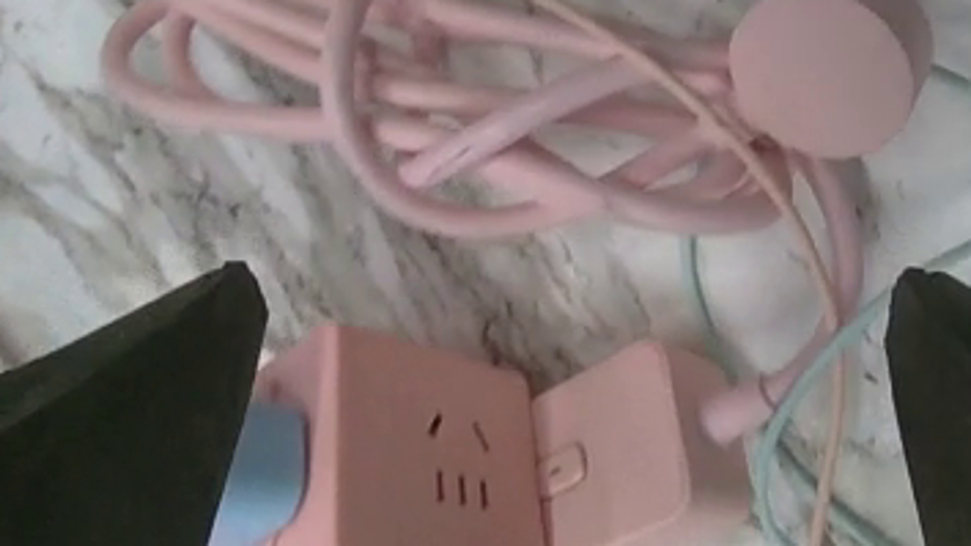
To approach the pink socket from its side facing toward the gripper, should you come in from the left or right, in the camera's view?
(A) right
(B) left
(B) left
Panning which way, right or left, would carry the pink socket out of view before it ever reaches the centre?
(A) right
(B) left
(B) left
